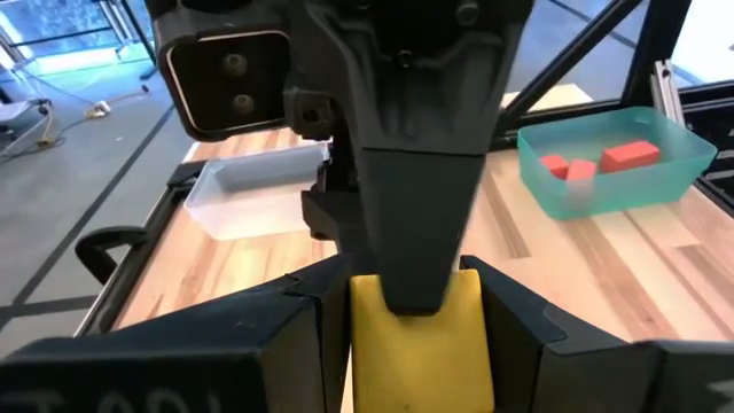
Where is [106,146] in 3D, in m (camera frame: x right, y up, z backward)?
(-2.037, 0.491, -2.831)

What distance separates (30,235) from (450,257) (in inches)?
111.37

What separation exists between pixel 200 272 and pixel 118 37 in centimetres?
488.0

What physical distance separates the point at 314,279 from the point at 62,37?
18.118 ft

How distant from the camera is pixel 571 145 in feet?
1.681

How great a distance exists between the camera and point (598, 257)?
1.325ft

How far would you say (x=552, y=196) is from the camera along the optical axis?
1.440 feet

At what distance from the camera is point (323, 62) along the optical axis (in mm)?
94

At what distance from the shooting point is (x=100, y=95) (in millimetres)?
3561

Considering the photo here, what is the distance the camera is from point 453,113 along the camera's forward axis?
85mm

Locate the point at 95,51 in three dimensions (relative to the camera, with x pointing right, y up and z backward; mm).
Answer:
(-3113, 1799, -4159)

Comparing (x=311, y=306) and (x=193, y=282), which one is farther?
(x=193, y=282)

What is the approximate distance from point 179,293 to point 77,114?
3.842 metres

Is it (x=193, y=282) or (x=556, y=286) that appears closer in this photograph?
(x=556, y=286)

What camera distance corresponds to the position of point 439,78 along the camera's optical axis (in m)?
0.087

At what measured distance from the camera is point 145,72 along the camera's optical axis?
388.6 centimetres

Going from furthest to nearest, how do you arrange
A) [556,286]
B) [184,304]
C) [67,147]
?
[67,147], [184,304], [556,286]

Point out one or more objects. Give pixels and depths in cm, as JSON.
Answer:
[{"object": "yellow block", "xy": [419, 343], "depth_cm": 7.8}]
